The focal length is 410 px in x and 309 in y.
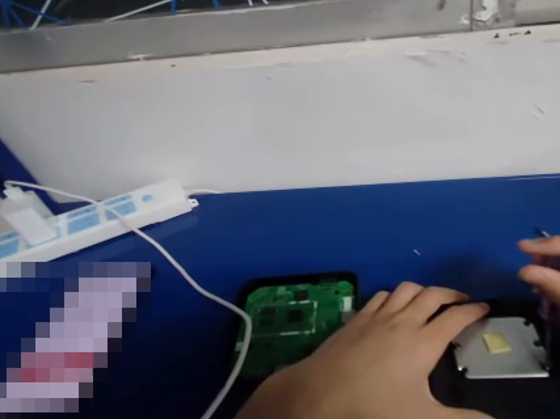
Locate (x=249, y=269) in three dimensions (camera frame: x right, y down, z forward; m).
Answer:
(-0.026, 0.076, 0.466)

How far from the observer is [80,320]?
0.451 metres

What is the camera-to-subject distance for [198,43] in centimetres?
50.9

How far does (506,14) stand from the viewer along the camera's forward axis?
0.386 m

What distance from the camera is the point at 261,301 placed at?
0.428 meters

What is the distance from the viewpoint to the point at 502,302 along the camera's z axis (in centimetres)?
36.2

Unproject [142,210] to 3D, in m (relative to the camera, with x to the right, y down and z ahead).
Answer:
(-0.170, -0.005, 0.583)

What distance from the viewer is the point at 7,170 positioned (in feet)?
2.071

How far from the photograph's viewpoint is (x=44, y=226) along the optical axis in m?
0.555

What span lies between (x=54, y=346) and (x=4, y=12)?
20.13 inches

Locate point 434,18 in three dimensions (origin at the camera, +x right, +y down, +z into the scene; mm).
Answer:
(178, -294, 410)

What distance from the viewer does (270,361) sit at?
1.230 ft

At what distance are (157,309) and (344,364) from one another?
0.242 m

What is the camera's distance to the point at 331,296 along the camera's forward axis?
41.2 cm

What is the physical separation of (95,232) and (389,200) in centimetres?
36.8
